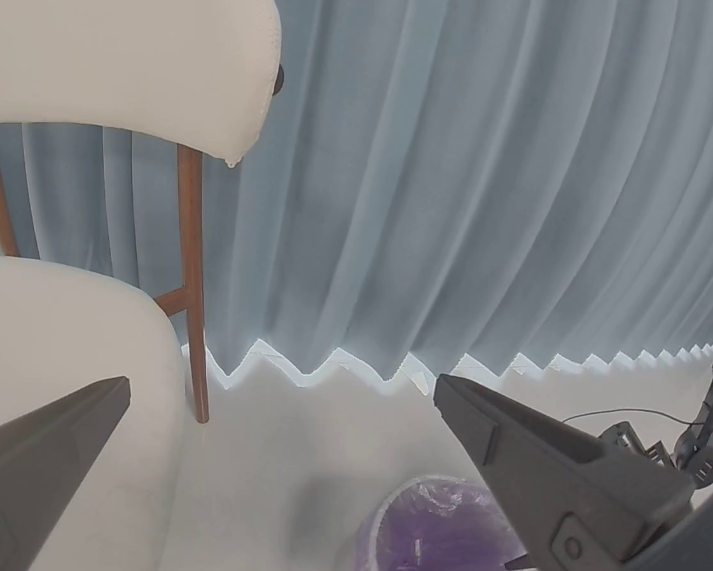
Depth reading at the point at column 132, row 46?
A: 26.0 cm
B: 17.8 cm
B
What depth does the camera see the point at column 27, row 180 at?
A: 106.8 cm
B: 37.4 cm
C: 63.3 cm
B
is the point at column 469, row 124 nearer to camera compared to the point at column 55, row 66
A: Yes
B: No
B
